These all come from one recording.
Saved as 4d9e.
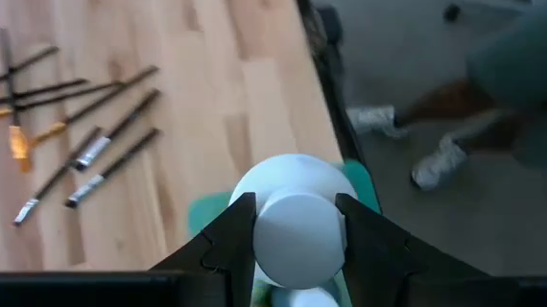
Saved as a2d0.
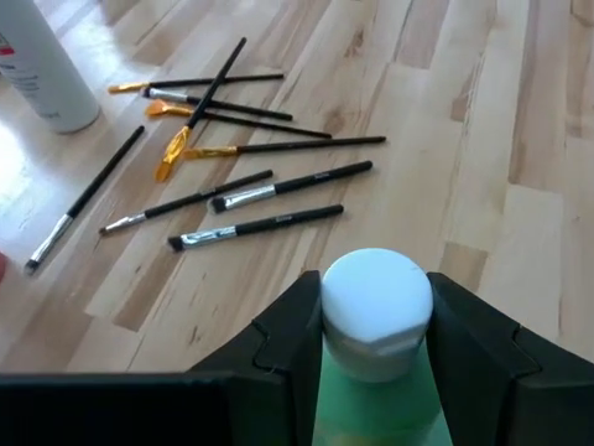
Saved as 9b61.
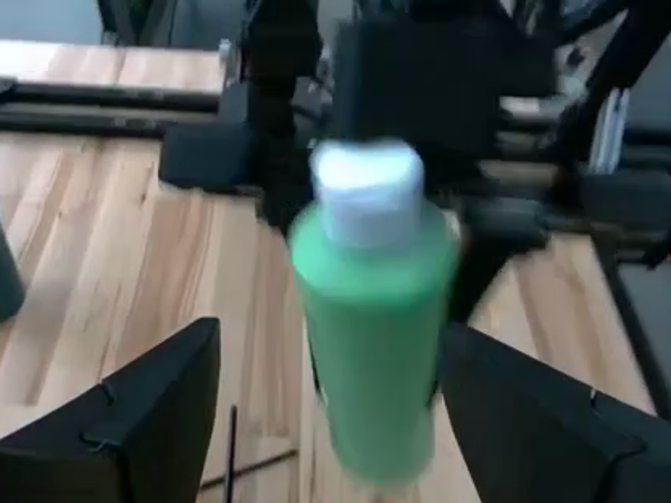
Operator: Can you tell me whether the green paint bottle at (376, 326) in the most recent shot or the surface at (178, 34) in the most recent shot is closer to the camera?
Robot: Closer: the green paint bottle at (376, 326) in the most recent shot
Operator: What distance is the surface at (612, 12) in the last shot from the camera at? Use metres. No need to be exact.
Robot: It's about 0.51 meters away.
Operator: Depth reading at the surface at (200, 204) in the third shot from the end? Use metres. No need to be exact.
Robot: That's 0.33 meters.
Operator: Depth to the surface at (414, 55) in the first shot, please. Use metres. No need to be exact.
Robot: Roughly 1.40 meters from the viewpoint.
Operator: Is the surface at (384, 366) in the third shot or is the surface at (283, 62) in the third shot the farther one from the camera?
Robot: The surface at (283, 62) in the third shot is deeper.
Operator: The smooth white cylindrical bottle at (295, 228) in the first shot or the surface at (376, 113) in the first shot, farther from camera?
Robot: The farther one is the surface at (376, 113) in the first shot.
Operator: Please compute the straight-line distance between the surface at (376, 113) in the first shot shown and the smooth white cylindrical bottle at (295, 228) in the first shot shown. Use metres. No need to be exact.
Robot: Roughly 1.23 meters in a straight line.
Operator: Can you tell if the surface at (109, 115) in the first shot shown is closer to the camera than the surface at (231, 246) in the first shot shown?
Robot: No
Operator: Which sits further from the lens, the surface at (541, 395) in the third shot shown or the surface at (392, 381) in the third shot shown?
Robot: The surface at (392, 381) in the third shot shown lies farther out.
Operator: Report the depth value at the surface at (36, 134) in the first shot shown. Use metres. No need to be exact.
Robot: Approximately 0.36 meters.
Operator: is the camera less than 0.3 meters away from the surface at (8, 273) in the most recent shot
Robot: No
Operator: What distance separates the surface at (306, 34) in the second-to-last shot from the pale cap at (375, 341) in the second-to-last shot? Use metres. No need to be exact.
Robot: roughly 0.42 meters
